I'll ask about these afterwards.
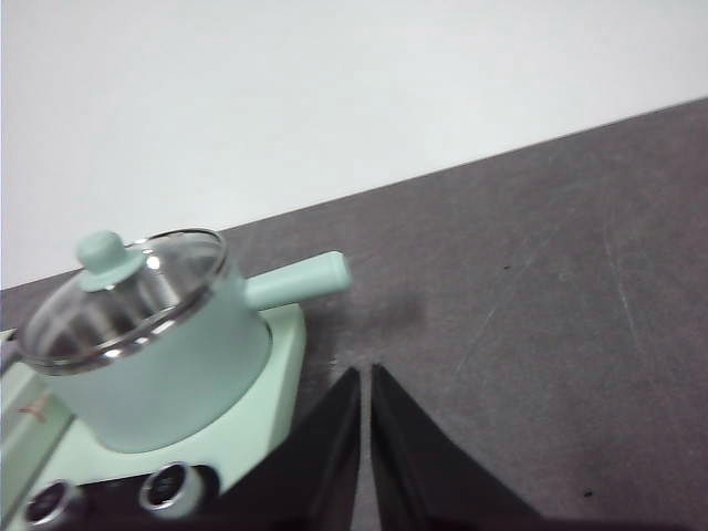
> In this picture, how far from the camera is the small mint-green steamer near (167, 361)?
about 32.5 cm
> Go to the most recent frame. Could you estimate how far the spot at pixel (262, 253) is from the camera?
about 69.1 cm
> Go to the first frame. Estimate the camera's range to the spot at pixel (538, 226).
about 54.4 cm
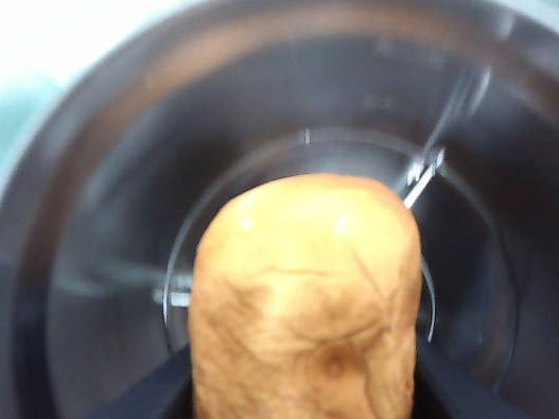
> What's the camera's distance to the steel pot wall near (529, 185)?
about 12.4 cm
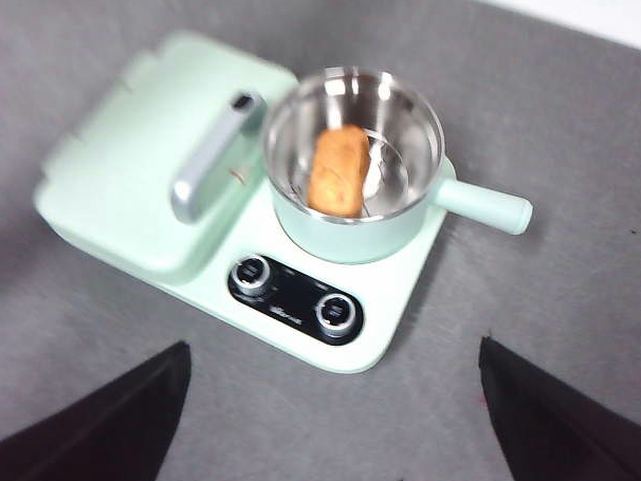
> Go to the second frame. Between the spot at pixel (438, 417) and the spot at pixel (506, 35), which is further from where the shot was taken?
the spot at pixel (506, 35)
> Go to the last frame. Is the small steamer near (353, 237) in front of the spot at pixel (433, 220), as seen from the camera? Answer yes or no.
yes
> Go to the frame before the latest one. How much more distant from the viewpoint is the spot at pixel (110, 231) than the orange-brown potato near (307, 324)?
about 5.3 cm
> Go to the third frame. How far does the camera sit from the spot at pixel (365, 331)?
about 41.8 cm
